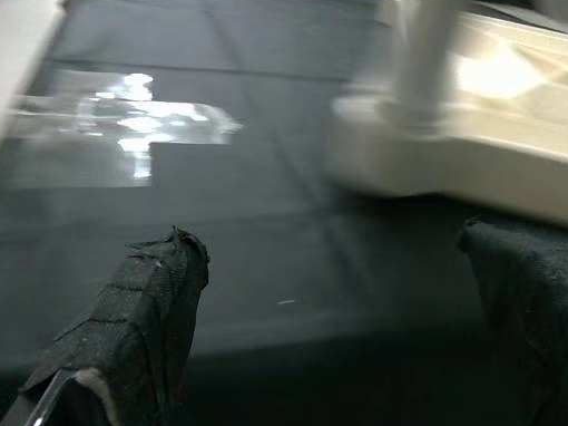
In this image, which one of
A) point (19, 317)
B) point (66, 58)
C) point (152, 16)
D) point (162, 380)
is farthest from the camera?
point (152, 16)

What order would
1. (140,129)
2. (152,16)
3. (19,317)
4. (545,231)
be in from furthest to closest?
(152,16) > (140,129) > (545,231) > (19,317)

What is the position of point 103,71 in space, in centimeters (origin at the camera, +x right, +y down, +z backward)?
(-12.8, -10.0, -32.7)

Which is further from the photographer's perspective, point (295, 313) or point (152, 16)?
point (152, 16)

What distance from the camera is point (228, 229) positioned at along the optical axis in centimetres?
20.3

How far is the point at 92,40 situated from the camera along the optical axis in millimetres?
381

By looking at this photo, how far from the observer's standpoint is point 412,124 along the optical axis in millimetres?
188

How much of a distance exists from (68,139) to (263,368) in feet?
0.54

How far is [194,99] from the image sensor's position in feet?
1.02

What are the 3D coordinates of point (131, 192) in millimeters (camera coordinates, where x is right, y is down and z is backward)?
(-70, -10, -215)

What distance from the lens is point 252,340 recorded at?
0.16m

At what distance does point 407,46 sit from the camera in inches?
6.91

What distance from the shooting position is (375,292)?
0.609 ft

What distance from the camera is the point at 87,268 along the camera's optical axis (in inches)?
6.71

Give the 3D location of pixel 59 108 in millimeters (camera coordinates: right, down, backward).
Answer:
(-131, -61, -270)

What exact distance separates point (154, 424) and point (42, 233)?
0.431 ft

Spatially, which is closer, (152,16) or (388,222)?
(388,222)

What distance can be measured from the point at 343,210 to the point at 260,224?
47 millimetres

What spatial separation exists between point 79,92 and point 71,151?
0.08 metres

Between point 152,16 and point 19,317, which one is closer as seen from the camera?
point 19,317

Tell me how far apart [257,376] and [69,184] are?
126mm

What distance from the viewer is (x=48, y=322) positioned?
0.15m
